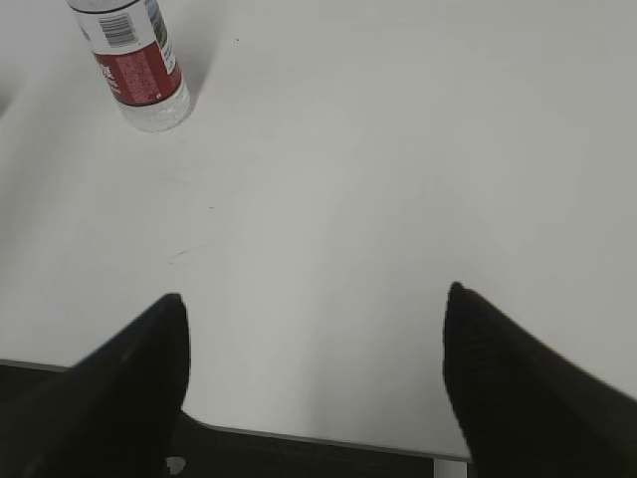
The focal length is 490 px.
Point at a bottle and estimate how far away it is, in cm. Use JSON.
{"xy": [137, 62], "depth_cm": 38.8}
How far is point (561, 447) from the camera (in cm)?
6.9
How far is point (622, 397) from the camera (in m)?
0.075
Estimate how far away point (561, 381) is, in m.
0.079
